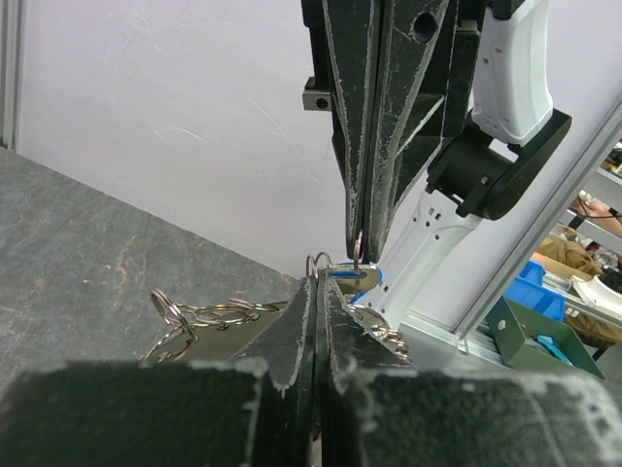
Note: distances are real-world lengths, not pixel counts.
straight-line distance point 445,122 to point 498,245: 662 millimeters
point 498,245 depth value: 778 millimeters
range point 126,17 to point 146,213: 350 millimeters
